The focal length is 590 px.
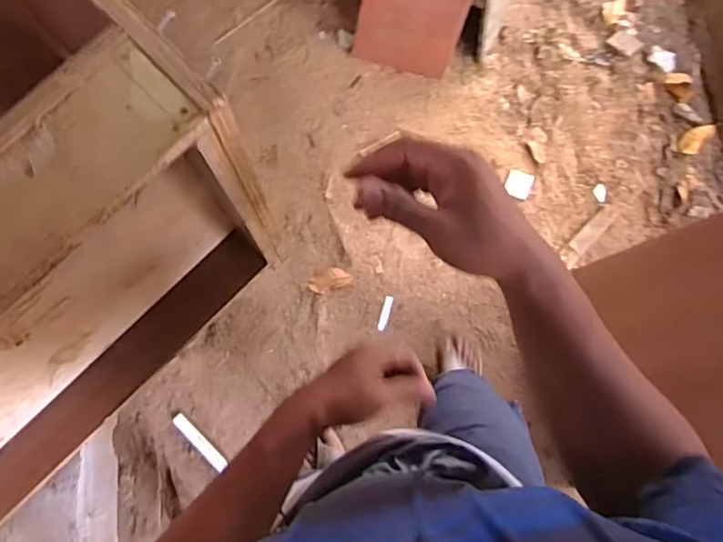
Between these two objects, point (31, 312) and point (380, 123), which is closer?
point (31, 312)

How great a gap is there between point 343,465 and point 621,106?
4.838 ft

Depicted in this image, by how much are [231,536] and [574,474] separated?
0.308m

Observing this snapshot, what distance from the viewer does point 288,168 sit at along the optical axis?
158.6 centimetres

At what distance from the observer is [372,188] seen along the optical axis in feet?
1.373

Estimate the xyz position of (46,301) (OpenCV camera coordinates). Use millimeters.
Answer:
(-296, 29, 553)

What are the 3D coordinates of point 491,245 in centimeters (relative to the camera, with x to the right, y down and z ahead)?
(9.2, -1.8, 41.8)

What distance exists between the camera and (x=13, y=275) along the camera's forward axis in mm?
350

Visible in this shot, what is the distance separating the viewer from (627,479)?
0.462 m

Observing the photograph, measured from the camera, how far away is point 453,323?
4.978ft

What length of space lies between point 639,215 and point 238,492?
1.443 m

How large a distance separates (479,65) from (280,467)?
56.23 inches

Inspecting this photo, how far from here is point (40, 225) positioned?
14.04 inches

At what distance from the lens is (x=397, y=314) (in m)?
1.537

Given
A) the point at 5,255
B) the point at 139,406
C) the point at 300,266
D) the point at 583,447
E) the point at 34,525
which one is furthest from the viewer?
the point at 300,266

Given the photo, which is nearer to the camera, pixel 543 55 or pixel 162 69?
pixel 162 69

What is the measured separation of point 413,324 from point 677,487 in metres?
1.114

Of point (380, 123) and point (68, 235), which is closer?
point (68, 235)

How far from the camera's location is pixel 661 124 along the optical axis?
1.648 m

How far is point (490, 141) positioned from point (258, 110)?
2.154ft

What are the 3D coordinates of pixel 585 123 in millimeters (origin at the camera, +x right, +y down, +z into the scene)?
(634, -420, 1666)

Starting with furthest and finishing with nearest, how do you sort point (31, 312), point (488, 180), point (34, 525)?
point (34, 525)
point (31, 312)
point (488, 180)

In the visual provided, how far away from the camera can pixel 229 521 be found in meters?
0.533
